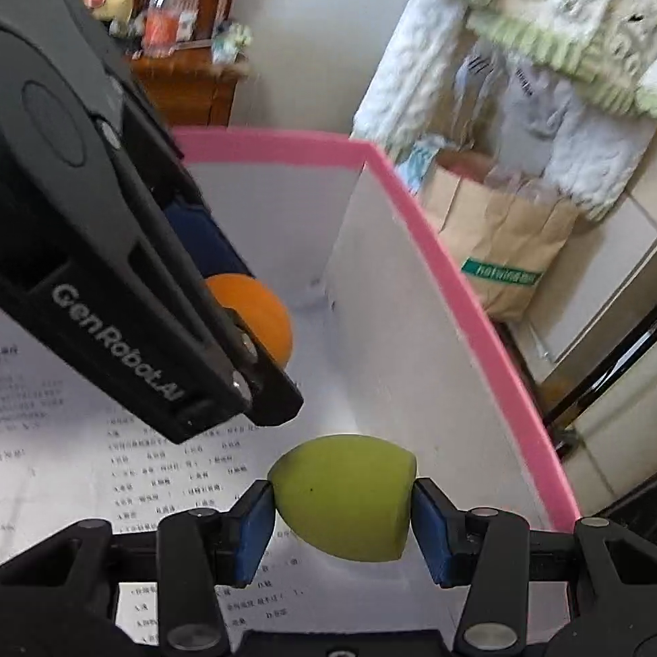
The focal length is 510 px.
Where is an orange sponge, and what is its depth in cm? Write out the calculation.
Pixel: (255, 317)
Endpoints: (224, 273), (292, 347)
Span in pixels = sqrt((292 - 224)^2 + (347 - 273)^2) = 100 px
Actual span ≈ 3.4 cm
Depth = focal length * actual span / span in pixels = 510 * 3.4 / 100 = 17.3 cm
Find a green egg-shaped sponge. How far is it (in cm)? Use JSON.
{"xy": [346, 495], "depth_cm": 13.3}
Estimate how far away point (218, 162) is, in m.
0.190
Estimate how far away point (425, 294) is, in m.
0.177
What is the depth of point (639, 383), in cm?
84.9
